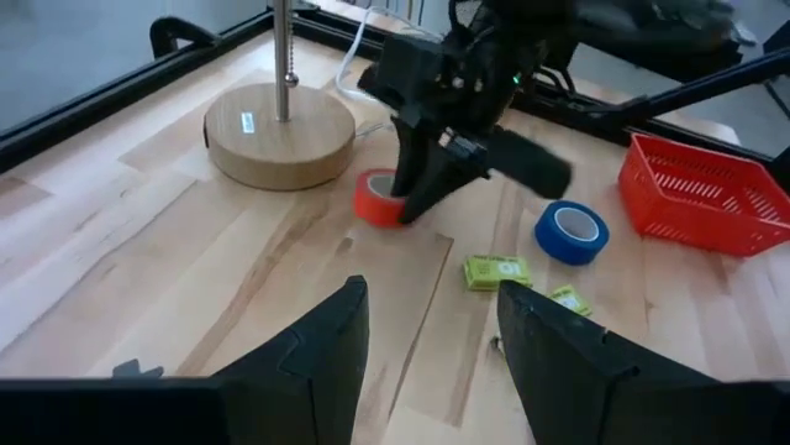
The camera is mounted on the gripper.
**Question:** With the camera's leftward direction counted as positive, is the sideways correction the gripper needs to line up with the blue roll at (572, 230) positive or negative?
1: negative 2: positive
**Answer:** 1

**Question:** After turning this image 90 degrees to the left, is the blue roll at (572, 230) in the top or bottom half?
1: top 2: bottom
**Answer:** 1

